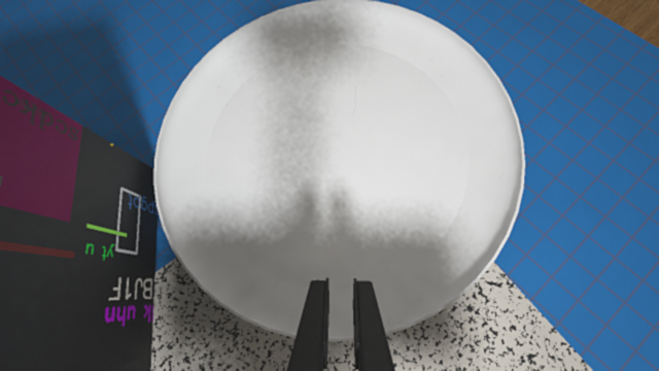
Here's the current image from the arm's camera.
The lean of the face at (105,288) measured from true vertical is 0 deg.
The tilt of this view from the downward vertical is 19 deg.
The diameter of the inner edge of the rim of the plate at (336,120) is 10.0 inches.
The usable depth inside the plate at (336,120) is 0.7 inches.
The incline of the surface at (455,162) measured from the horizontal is 0 deg.
